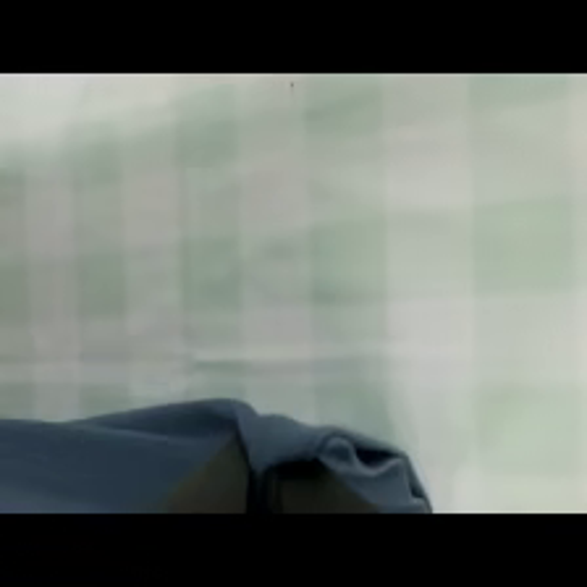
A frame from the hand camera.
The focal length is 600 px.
1. camera to the point at (129,407) distance pls
A. 1.341 m
B. 0.697 m
C. 2.582 m
D. 0.362 m
D.
2. Give me the range from the camera to the point at (454,129).
A. 0.274 m
B. 1.089 m
C. 0.546 m
D. 2.171 m
A.
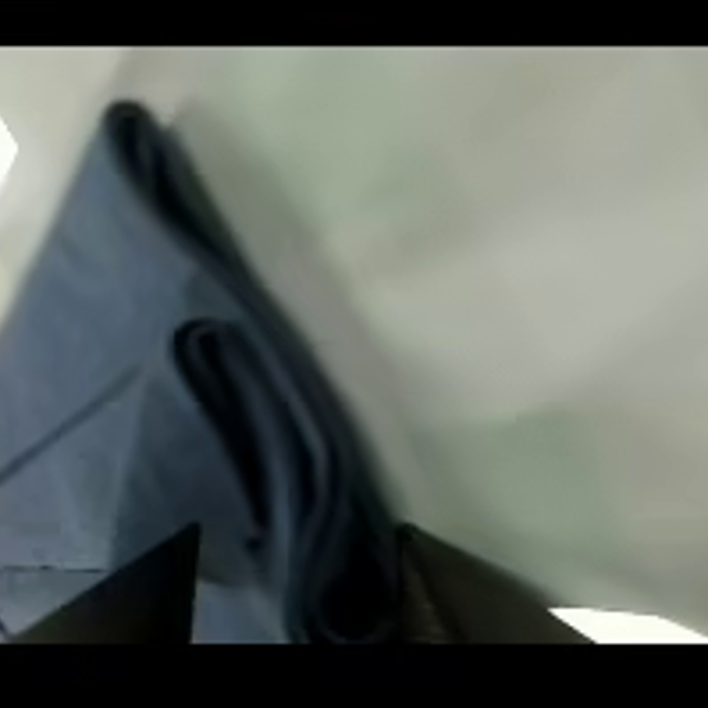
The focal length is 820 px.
3. camera to the point at (279,168) distance pls
A. 0.156 m
B. 0.291 m
C. 0.542 m
A.
4. Give me the range from the camera to the point at (578,471).
A. 0.064 m
B. 0.030 m
C. 0.134 m
D. 0.281 m
C.
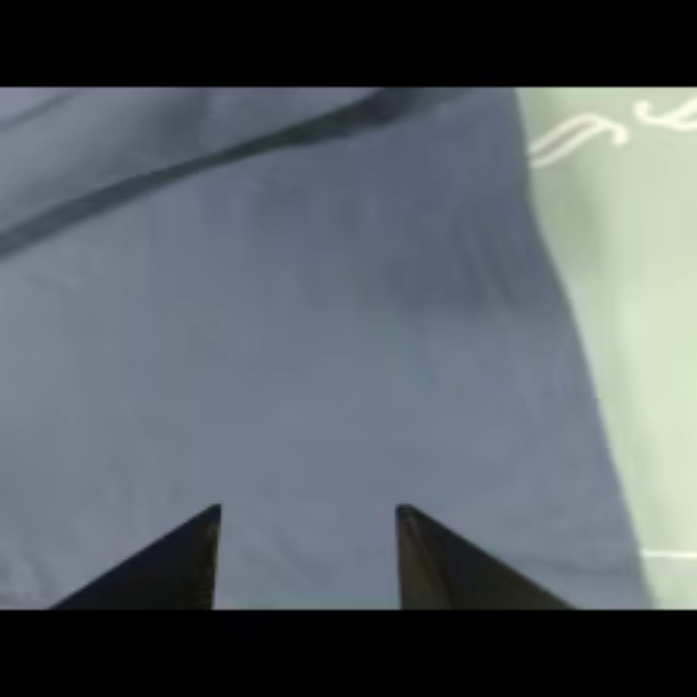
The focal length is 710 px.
5. camera to the point at (216,440) distance pls
A. 0.133 m
B. 0.288 m
C. 0.623 m
B.
6. Give me the range from the camera to the point at (418,328).
A. 0.225 m
B. 0.156 m
C. 0.325 m
D. 0.108 m
A.
